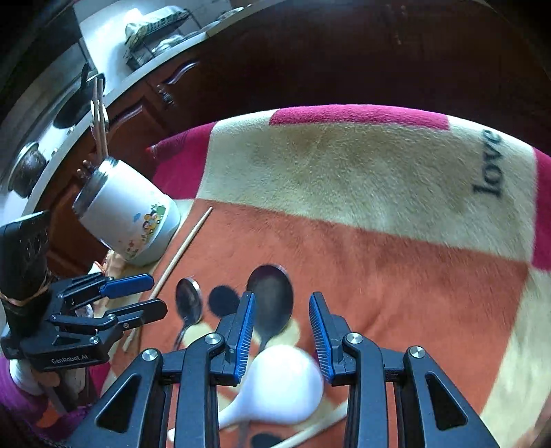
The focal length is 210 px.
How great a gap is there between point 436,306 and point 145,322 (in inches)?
8.23

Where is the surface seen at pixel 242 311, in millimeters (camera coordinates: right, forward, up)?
(-17, 102, -34)

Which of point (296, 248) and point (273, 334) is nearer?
point (273, 334)

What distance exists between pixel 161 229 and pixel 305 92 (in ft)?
2.89

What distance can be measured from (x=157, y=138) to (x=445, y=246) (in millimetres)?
929

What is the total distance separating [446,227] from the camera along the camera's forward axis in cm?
10.8

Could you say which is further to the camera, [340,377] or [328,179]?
[328,179]

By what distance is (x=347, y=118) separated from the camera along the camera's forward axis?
0.14 metres

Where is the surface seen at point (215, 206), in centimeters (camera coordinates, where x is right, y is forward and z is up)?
(-6.8, 22.7, 4.2)

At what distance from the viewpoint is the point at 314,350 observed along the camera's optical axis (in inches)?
4.85

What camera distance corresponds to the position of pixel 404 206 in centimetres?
12.5

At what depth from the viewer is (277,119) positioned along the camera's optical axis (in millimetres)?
181

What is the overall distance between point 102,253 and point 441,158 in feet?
3.18

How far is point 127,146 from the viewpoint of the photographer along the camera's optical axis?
59.0 cm

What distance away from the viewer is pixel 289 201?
0.18 m

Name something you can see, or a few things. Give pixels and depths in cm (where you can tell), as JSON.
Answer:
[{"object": "white ceramic spoon", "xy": [282, 389], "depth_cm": 10.6}, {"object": "dark metal spoon", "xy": [272, 299], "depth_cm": 14.4}, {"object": "stove", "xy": [52, 113]}, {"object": "dark wooden cabinet", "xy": [178, 86], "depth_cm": 64.2}]

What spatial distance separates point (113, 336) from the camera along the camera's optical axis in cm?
10.6

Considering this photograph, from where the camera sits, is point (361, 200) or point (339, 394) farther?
point (361, 200)
